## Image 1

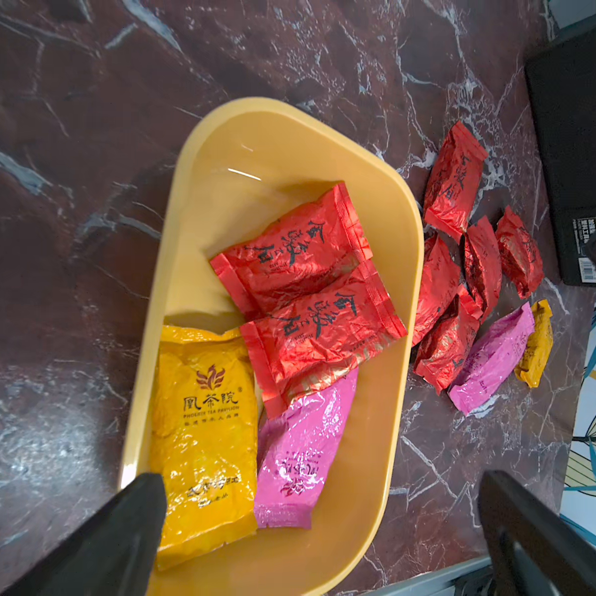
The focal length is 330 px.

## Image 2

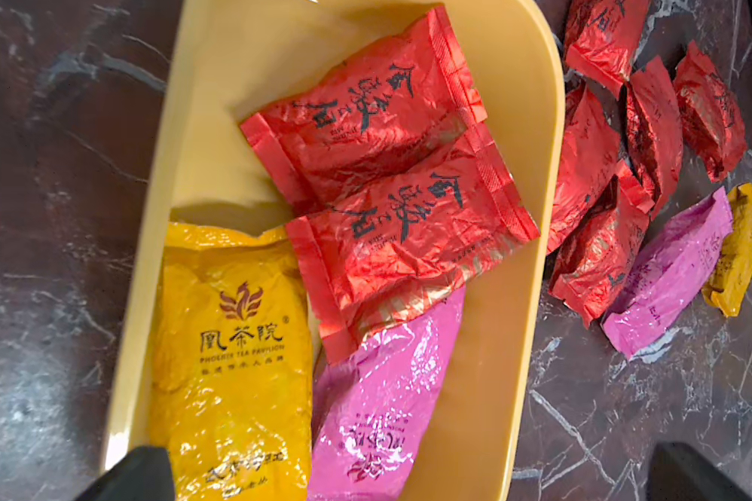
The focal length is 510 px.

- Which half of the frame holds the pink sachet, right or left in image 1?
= right
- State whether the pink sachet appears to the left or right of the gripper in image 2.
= right
